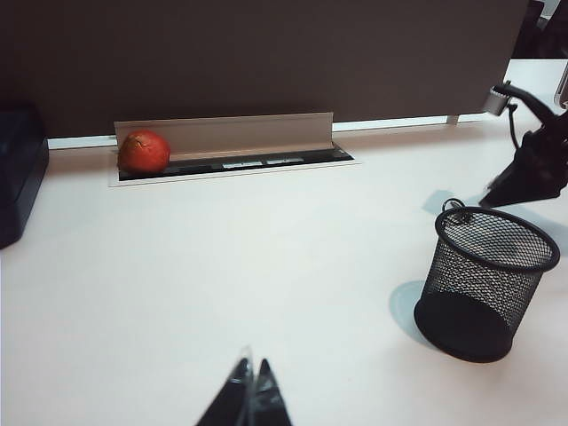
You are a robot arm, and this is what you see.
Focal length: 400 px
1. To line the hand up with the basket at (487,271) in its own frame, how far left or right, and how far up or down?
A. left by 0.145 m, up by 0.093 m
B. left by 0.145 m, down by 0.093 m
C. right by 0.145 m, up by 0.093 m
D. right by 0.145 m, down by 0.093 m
D
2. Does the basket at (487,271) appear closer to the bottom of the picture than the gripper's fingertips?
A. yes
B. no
B
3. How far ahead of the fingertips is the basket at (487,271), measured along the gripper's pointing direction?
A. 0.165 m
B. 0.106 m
A
